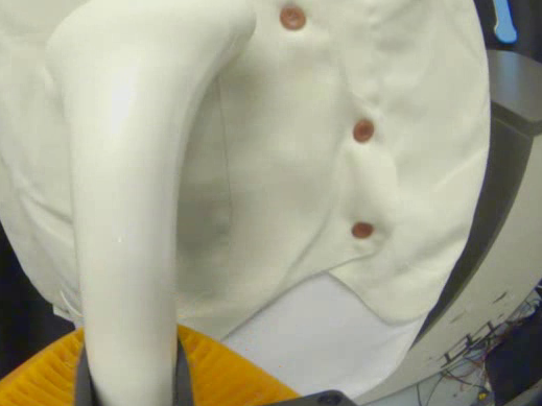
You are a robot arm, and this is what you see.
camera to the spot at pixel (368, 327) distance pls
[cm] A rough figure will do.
Roughly 28 cm from the viewpoint.
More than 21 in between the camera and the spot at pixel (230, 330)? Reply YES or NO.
NO
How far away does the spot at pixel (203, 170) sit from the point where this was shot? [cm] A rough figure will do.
About 19 cm.
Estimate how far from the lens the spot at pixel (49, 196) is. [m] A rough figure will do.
Estimated at 0.18 m.
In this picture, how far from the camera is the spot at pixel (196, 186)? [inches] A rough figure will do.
It's roughly 8 in from the lens.
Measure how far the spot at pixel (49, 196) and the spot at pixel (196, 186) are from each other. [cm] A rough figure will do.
My estimate is 9 cm.
